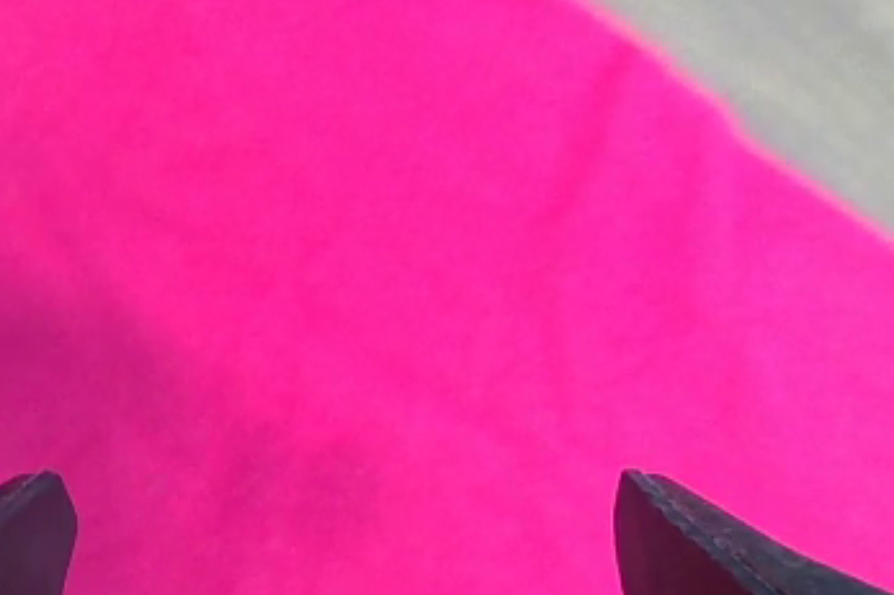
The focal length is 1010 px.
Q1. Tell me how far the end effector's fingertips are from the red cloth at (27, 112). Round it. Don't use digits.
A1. eleven centimetres

